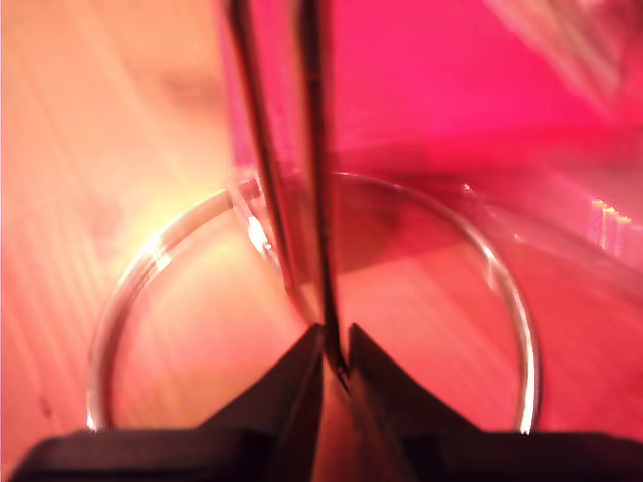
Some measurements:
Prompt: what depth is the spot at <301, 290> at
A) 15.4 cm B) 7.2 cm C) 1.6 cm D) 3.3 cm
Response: A)

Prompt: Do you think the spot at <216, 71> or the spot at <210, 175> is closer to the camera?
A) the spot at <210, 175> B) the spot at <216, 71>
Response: A)

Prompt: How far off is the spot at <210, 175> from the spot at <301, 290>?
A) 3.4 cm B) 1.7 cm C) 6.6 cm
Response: C)

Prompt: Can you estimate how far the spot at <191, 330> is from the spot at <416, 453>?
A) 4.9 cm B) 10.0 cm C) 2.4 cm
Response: B)

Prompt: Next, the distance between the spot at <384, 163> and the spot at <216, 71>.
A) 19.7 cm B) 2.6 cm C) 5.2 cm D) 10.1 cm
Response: D)

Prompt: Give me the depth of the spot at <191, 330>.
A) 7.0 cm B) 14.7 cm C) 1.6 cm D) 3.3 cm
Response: B)

